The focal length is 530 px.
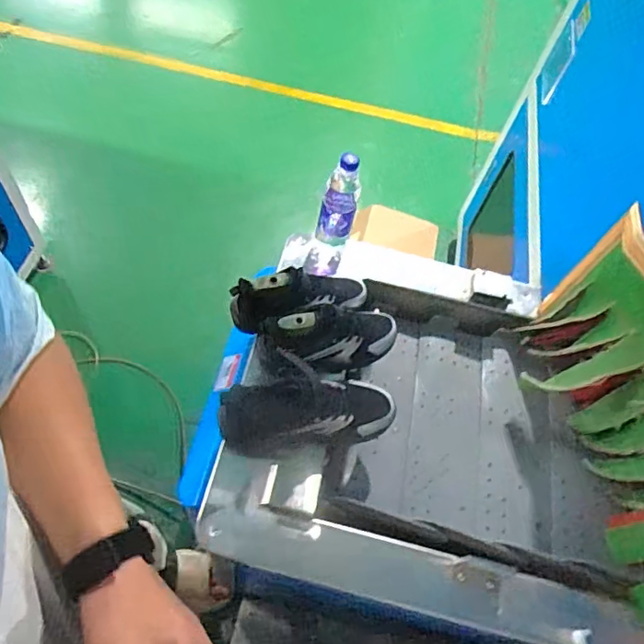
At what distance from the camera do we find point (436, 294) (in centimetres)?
105.9

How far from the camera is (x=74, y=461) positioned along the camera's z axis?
0.405m

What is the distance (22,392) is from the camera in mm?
408

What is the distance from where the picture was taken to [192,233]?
6.765 ft

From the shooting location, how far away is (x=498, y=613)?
2.501 ft

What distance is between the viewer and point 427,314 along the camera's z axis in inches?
42.35

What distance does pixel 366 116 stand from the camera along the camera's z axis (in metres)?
2.244

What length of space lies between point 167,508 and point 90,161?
4.426 ft

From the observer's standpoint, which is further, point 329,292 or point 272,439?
point 329,292

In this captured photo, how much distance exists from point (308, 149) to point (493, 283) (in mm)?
1377

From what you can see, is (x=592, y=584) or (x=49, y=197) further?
(x=49, y=197)

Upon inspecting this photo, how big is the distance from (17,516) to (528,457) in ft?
2.677

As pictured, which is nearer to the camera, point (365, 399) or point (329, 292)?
point (365, 399)

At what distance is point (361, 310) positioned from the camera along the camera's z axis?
958mm

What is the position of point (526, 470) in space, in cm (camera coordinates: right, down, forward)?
(34.8, 25.2, 94.7)

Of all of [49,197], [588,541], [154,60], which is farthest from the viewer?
[154,60]

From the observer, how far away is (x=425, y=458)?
0.930 m

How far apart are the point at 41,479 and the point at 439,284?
81.9 cm

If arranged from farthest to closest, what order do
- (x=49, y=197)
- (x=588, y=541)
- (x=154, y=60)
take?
(x=154, y=60), (x=49, y=197), (x=588, y=541)

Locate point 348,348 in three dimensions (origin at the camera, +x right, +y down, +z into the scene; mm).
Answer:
(43, 43, 893)

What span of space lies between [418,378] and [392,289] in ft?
0.594

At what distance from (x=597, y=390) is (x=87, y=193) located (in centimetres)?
183.5

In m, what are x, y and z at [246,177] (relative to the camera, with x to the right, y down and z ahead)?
(-0.307, -0.587, 2.118)
